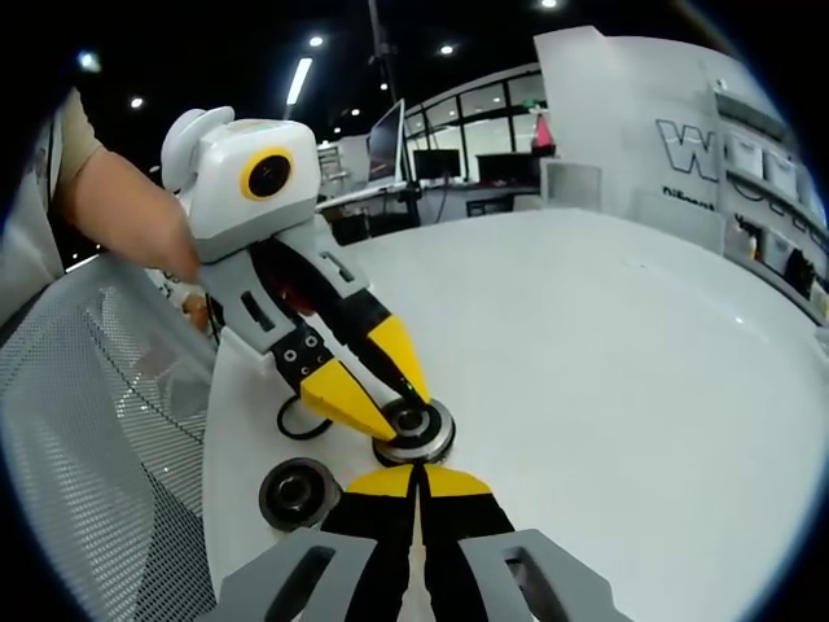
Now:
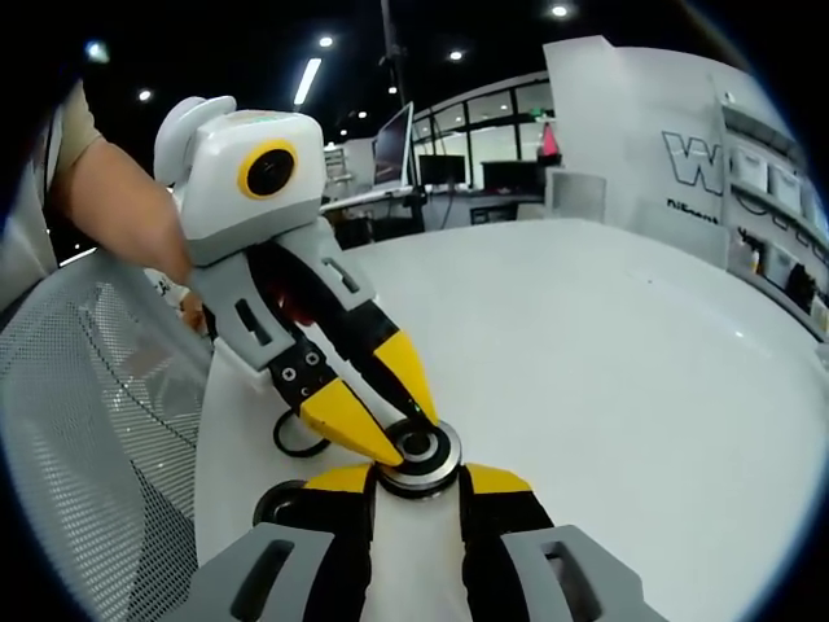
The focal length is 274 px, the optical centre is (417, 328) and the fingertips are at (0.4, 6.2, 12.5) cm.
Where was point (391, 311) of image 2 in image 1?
[385, 300]
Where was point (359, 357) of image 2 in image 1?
[355, 341]
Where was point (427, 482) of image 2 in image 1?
[419, 455]
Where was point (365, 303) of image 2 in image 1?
[360, 291]
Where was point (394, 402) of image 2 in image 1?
[388, 382]
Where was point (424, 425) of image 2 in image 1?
[417, 404]
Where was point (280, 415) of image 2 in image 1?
[284, 401]
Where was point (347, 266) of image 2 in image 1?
[343, 258]
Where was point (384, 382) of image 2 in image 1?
[378, 363]
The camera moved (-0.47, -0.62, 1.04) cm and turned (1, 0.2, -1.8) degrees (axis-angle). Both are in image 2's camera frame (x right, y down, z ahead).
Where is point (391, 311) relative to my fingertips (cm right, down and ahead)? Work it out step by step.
Match in image 1: (385, 300)
Lens distortion: small
Without the rotation = (385, 300) rotated by (-1, -0.2, 1.8) degrees = (385, 304)
Disparity in y = 304 - 311 = -7 px, too small to triangulate
Depth ≈ 28.7 cm
Right of the camera = (x - centre x) × depth / focal length = (391 - 417) × 28.7 / 274 = -2.7 cm
Down from the camera = (y - centre y) × depth / focal length = (311 - 328) × 28.7 / 274 = -1.8 cm
Offset = (right, down, depth) - fingertips = (-2.7, -1.8, 28.7) - (0.4, 6.2, 12.5) = (-3.1, -8.0, 16.2) cm
Between the fingers? no
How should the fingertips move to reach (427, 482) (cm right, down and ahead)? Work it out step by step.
Match in image 1: (419, 455)
Lens distortion: too large to triangulate
Depth ≈ 10.7 cm
Right of the camera ≈ 0.4 cm
Down from the camera ≈ 6.7 cm
Offset = (right, down, depth) - fingertips = (0.4, 6.7, 10.7) - (0.4, 6.2, 12.5) = (0.0, 0.5, -1.8) cm
Between the fingers? yes
